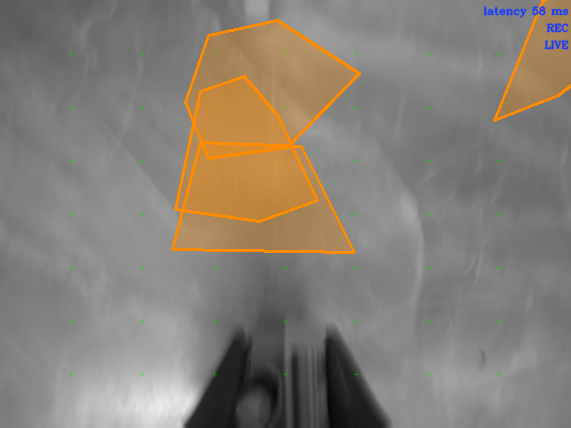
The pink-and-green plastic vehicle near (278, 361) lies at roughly 8.3 cm from the camera.
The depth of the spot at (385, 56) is 12.9 cm.
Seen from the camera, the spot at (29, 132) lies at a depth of 10.6 cm.
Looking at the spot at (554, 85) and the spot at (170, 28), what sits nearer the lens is the spot at (170, 28).
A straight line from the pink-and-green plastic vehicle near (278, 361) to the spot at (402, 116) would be 12.5 cm long.
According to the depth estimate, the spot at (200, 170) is 11.4 cm from the camera.
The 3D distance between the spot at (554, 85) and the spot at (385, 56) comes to 10.9 cm.
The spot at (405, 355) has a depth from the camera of 12.2 cm.
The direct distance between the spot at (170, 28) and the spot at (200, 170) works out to 6.8 cm.
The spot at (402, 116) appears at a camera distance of 12.8 cm.
